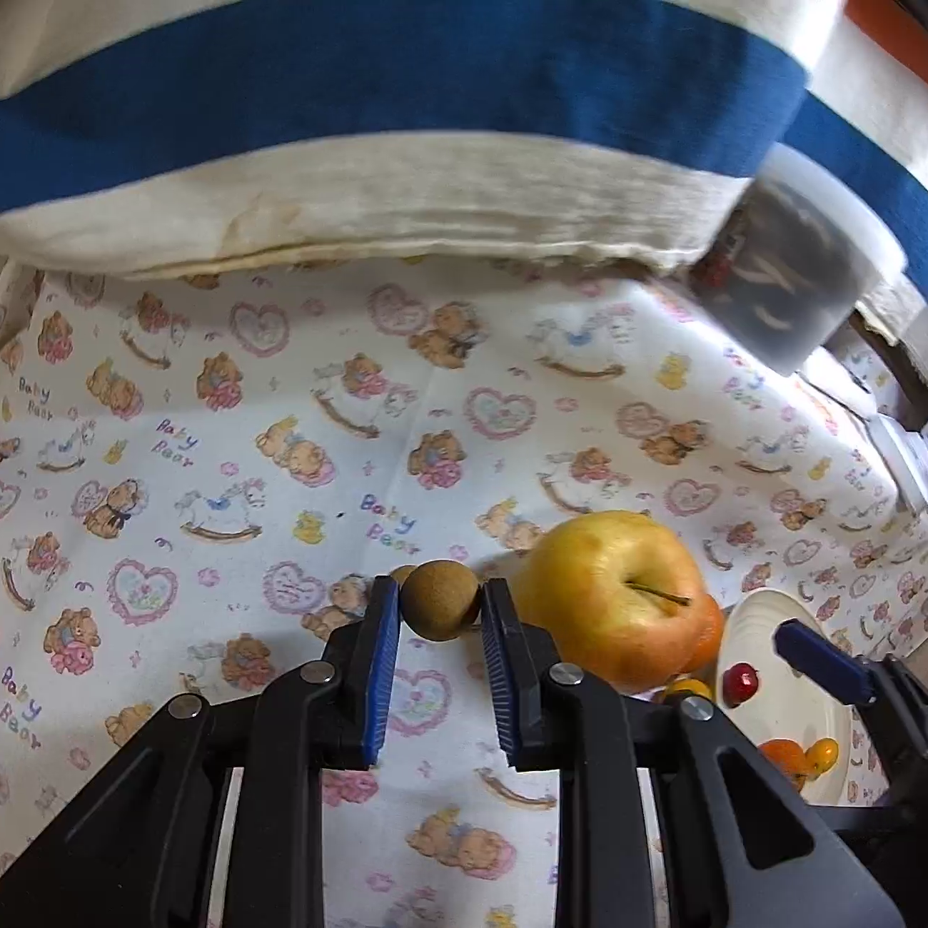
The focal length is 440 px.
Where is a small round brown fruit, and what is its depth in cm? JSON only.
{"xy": [440, 598], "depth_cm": 11.4}
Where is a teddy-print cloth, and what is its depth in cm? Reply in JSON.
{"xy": [153, 443], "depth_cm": 21.2}
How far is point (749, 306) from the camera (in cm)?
16.8
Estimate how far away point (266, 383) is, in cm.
22.5
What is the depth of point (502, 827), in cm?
14.3
